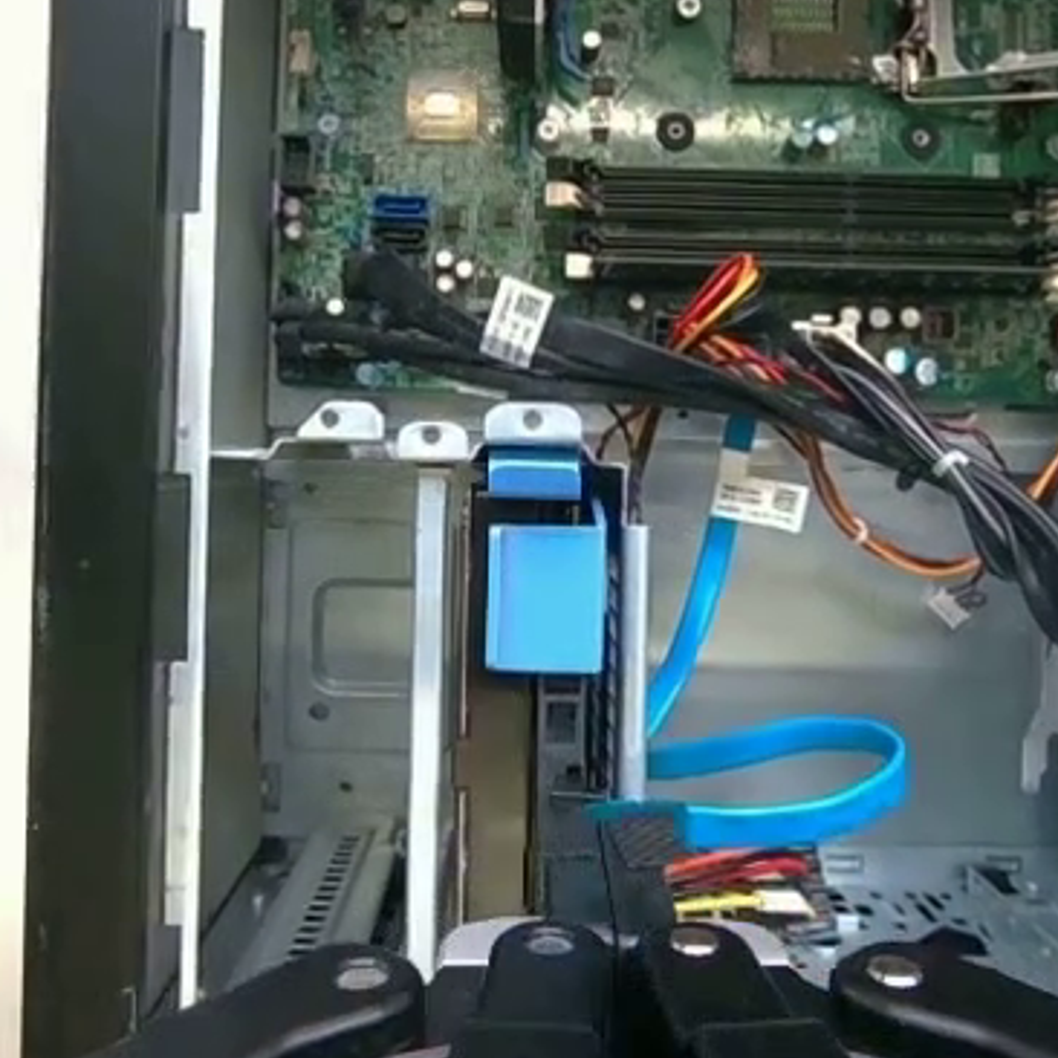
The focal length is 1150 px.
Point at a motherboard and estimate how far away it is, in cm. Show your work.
Location: (608, 10)
Opposite edges: (283, 41), (1055, 64)
Size in the image = √((1055 − 283)² + (64 − 41)²) = 772 px
True size ≈ 22.6 cm
Depth = focal length × true size ÷ size in the image = 1150 × 22.6 ÷ 772 = 33.7 cm
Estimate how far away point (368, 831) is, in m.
0.346
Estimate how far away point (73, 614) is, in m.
0.187
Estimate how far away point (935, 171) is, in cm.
34.9
